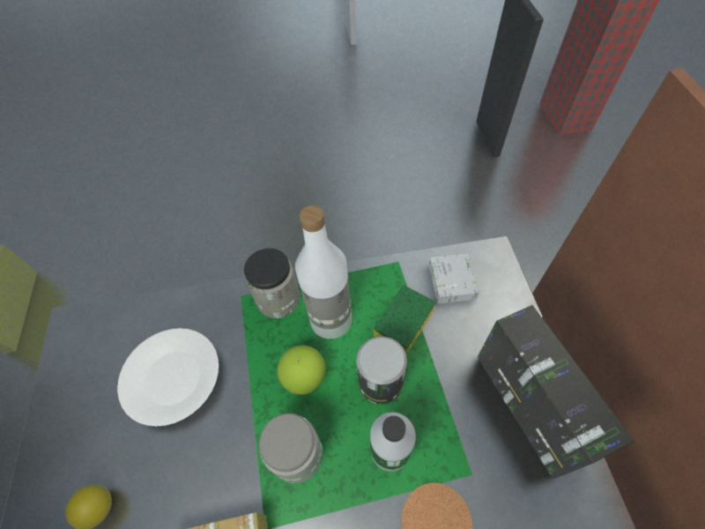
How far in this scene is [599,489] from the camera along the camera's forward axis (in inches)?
25.34

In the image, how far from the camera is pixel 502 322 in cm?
63.7

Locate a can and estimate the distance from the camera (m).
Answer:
(381, 369), 0.641 m

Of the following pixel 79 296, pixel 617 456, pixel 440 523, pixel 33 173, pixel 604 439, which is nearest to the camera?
pixel 604 439

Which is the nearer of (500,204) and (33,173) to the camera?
(500,204)

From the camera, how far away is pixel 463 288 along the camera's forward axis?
80.3cm

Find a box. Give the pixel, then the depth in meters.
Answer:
[550, 394], 0.579 meters

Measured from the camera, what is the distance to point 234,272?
1.768 metres

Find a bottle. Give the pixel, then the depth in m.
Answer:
[391, 441], 0.560 m

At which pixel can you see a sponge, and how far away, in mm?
[404, 317], 770 mm

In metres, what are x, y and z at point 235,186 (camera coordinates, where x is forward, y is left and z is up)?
(2.023, 0.534, 0.357)

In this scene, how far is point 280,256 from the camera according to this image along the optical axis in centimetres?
74.6

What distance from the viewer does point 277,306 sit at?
0.772m

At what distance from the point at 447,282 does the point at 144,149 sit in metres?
1.920

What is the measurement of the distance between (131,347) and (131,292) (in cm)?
105.4

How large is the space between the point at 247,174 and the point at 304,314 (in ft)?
4.610

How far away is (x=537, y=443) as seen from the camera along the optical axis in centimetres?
66.1

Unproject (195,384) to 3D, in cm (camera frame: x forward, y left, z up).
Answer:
(74.9, 26.6, -20.4)

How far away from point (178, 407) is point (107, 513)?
0.166m

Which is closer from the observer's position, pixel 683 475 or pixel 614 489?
pixel 614 489

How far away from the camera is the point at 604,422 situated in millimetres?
557
